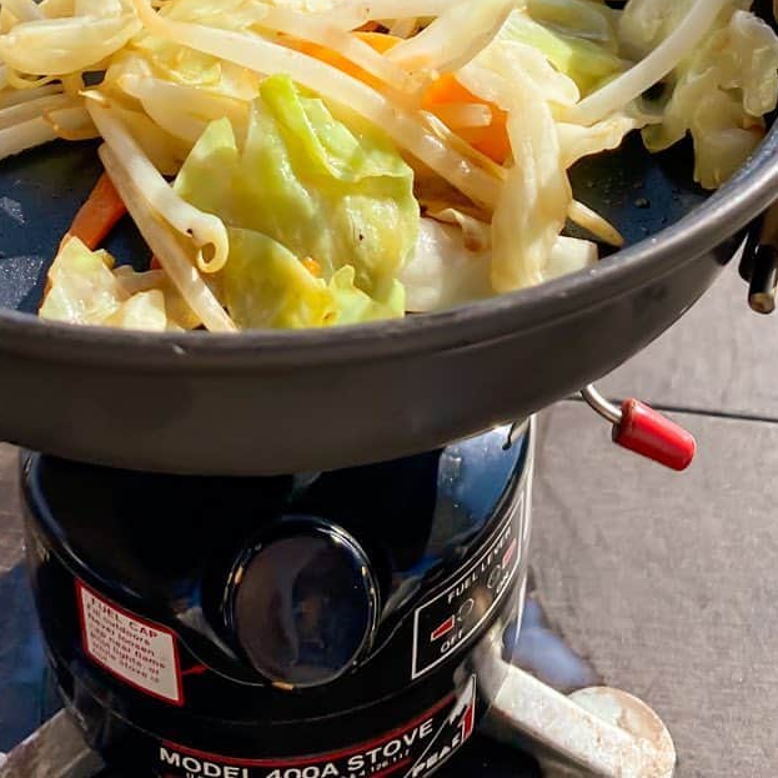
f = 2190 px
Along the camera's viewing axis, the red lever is 35.2 cm out.
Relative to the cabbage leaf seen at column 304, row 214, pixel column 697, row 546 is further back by 8.1 cm.
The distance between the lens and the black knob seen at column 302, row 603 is 31.9 cm.
